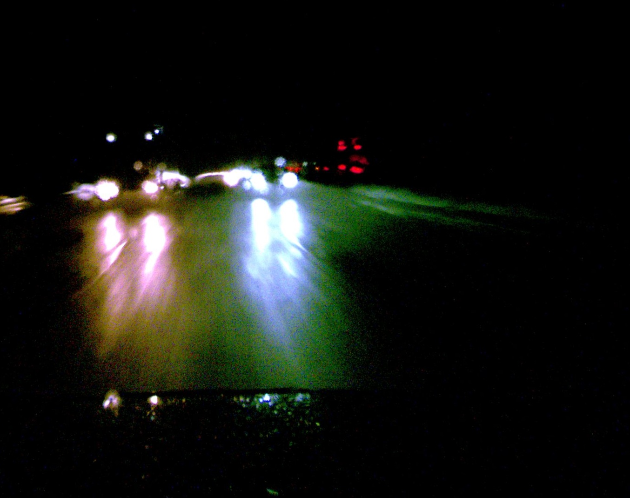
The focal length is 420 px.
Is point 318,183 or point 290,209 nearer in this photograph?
point 290,209

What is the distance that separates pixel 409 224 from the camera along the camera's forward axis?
12607 mm

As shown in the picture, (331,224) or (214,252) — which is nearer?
(214,252)

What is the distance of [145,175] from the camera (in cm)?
1898

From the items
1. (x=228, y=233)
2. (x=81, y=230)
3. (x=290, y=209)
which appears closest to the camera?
(x=228, y=233)

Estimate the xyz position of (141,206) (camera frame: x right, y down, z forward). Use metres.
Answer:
(-8.57, -1.97, 20.16)

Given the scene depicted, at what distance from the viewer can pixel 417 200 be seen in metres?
15.1

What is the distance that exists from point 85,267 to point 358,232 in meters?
6.69

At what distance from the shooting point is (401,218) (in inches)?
568

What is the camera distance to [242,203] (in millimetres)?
20926

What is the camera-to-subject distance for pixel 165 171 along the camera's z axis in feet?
73.6

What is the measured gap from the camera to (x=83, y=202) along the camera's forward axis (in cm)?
2071

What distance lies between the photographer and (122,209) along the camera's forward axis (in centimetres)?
1866

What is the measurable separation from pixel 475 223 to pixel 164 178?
52.3 ft

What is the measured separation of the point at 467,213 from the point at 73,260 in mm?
9768

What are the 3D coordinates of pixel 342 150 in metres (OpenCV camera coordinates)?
(4.06, -14.12, 62.61)

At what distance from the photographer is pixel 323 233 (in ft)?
36.3

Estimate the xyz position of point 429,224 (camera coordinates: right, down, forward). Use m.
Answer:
(3.26, -0.78, 13.72)

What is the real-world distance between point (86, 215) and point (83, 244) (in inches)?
312

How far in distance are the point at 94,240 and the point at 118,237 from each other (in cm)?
67

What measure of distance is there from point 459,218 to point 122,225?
9.93 m

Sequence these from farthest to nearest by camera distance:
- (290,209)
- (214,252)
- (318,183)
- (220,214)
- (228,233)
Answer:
(318,183), (290,209), (220,214), (228,233), (214,252)

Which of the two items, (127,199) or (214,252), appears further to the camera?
(127,199)
